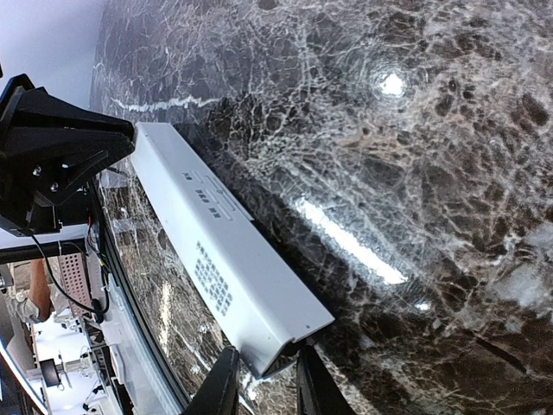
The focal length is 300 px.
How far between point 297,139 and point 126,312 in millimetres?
366

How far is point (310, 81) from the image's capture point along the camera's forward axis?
0.300 ft

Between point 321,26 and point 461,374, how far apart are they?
4.49 inches

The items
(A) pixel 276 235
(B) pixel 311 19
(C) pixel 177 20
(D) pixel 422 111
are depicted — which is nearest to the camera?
(D) pixel 422 111

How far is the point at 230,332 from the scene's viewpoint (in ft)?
0.308

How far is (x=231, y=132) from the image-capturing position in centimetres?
12.9

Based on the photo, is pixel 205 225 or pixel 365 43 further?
pixel 205 225

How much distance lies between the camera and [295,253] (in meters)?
0.106

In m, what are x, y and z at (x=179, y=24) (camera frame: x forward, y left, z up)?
(0.164, 0.059, 0.121)

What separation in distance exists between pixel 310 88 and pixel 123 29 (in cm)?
32.7

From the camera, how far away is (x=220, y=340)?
0.520ft

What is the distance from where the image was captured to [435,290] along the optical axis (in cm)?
6.7

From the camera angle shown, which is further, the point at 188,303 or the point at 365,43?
the point at 188,303

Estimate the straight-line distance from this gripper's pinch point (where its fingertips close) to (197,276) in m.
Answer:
0.041

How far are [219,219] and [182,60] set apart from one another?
0.375 feet

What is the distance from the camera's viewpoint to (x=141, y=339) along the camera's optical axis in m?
0.324

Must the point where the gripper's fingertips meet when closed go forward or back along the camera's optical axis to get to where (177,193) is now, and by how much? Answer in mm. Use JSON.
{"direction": "forward", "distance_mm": 23}

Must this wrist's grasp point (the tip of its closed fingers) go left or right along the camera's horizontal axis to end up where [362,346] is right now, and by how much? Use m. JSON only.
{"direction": "right", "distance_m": 0.030}

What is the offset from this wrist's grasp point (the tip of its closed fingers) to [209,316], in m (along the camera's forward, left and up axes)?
(0.072, 0.035, -0.012)

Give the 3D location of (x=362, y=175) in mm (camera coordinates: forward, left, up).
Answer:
(82, -27, 10)

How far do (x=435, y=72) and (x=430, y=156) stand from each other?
2.2 cm

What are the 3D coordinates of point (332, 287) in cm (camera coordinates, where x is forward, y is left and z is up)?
(9.4, -2.1, -2.6)

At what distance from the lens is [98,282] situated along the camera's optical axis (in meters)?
0.595

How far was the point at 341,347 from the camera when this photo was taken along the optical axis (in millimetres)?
93

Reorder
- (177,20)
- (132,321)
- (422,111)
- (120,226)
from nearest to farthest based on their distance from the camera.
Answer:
(422,111) → (177,20) → (120,226) → (132,321)

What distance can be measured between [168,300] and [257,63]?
18.7 centimetres
